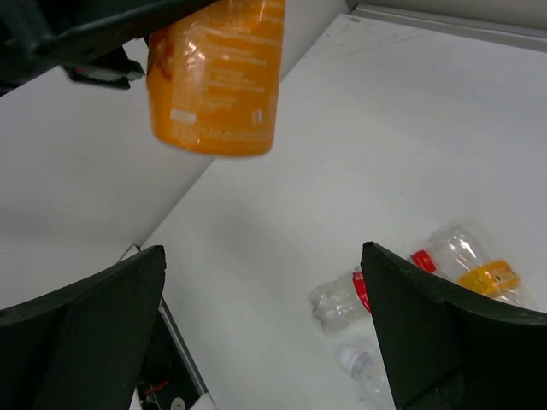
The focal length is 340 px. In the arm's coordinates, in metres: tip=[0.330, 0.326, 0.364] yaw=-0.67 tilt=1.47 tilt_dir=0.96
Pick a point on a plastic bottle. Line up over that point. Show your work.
Plastic bottle: pixel (460, 254)
Where the gripper would land: (417, 358)
Gap right in the image: about 0.076 m
Gap up in the image: about 0.094 m
Image right, in the arm's axes = (cos(yaw), sin(yaw)) = (cos(-0.67), sin(-0.67)) = (0.784, -0.621)
Image up, in the arm's axes = (-sin(yaw), cos(yaw)) = (0.621, 0.784)
Move = gap right * image right + gap up * image up = 0.076 * (0.784, -0.621) + 0.094 * (0.621, 0.784) = (0.118, 0.026) m
Target = tip + move = (0.330, 0.326) + (0.118, 0.026) = (0.448, 0.352) m
Length of the move = sqrt(0.118^2 + 0.026^2) = 0.121 m
Lined up already (within 0.02 m)? 0.121 >= 0.02, so no
